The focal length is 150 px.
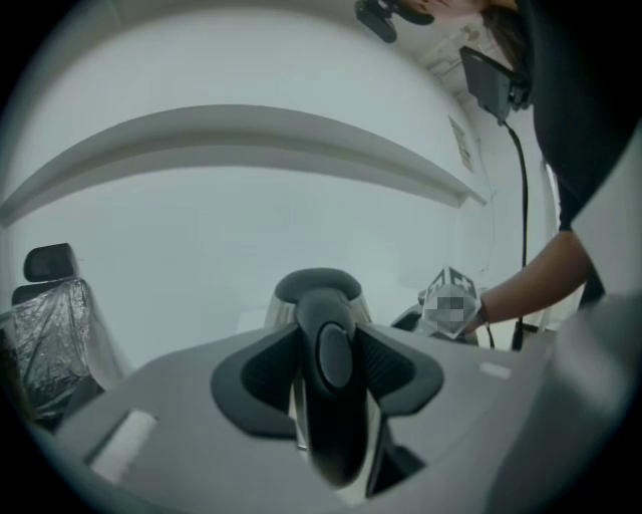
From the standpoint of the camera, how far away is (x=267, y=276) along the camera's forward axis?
535mm

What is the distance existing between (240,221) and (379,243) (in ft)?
1.968

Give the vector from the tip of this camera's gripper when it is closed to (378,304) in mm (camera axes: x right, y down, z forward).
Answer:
(289, 212, 636)

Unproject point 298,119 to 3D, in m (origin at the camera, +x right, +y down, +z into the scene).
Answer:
(-0.078, -0.440, 0.394)

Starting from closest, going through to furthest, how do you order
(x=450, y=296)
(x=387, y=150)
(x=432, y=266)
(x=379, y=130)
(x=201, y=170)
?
(x=450, y=296)
(x=201, y=170)
(x=379, y=130)
(x=387, y=150)
(x=432, y=266)

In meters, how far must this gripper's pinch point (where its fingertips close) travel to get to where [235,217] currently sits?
0.507

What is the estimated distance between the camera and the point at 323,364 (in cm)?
7.9

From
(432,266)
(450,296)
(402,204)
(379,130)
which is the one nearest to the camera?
(450,296)

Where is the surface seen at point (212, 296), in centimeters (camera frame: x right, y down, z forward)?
(-40.0, 15.4, 46.8)

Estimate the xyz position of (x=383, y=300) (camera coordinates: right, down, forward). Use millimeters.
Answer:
(328, 247, 756)

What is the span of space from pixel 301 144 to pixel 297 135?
0.138 feet

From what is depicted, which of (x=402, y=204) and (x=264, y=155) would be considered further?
(x=402, y=204)

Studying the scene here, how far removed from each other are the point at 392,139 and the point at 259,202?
57.9cm

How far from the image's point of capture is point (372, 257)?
0.689m

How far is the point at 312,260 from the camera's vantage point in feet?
1.927

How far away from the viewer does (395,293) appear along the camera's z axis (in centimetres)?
77.9

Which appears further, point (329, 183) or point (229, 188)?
point (329, 183)

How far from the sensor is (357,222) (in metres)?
0.638

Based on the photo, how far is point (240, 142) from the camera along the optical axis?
0.435 m

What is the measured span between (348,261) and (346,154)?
0.473 metres

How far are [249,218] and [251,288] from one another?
0.832 feet

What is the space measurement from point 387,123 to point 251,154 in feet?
1.829

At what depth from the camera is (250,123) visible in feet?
1.266

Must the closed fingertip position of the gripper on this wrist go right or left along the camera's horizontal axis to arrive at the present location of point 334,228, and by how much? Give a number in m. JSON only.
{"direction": "right", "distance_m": 0.042}

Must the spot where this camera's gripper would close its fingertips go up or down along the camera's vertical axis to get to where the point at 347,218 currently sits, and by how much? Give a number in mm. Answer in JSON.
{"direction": "up", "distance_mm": 205}

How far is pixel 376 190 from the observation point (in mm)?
656

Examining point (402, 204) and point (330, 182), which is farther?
point (402, 204)
